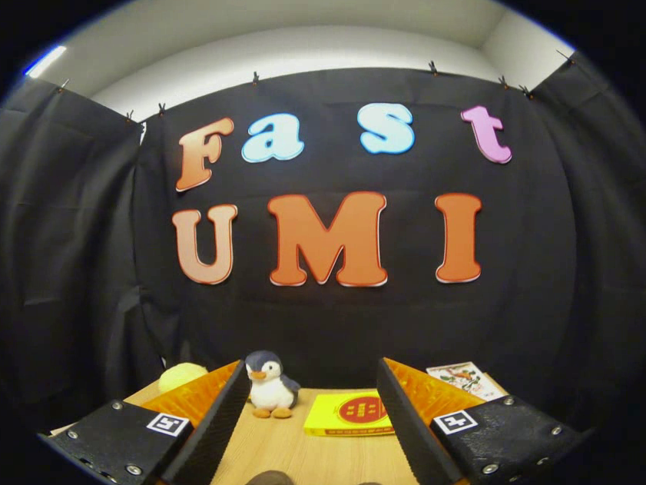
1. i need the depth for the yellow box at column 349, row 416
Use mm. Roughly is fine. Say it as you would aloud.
Four hundred twelve millimetres.
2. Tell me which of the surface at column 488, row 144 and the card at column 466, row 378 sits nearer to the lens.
The card at column 466, row 378.
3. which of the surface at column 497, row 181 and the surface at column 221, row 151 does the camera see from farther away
The surface at column 221, row 151.
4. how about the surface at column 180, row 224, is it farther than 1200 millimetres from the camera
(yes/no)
No.
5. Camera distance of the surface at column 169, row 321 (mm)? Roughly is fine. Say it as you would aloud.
Nine hundred forty-six millimetres.
